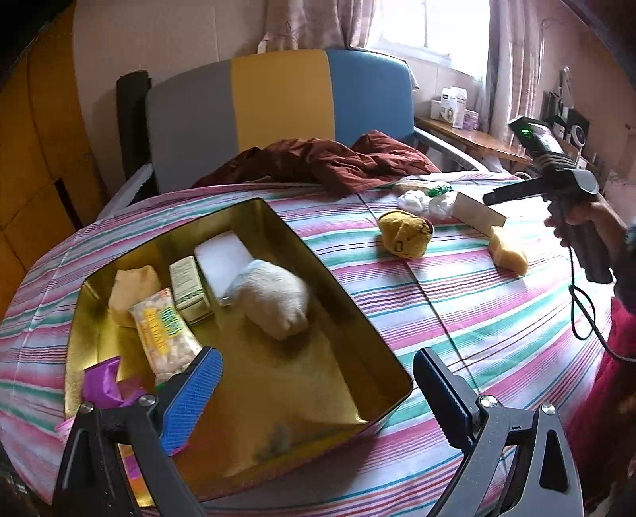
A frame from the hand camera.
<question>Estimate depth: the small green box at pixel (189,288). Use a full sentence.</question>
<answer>Seen from the camera, the small green box at pixel (189,288) lies at a depth of 22 centimetres.</answer>
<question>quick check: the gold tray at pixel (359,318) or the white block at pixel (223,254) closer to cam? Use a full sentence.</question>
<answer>Comparing the gold tray at pixel (359,318) and the white block at pixel (223,254), the smaller distance from the camera belongs to the gold tray.</answer>
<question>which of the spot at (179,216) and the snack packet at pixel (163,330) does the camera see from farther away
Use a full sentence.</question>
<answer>Depth comparison of the spot at (179,216) and the snack packet at pixel (163,330): the farther is the spot at (179,216).</answer>
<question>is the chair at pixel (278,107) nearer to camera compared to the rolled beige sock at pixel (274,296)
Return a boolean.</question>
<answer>False</answer>
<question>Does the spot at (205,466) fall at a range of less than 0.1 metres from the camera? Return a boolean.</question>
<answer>False</answer>
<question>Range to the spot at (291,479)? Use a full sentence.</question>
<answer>Measured from the camera, the spot at (291,479) is 13 centimetres away.</answer>
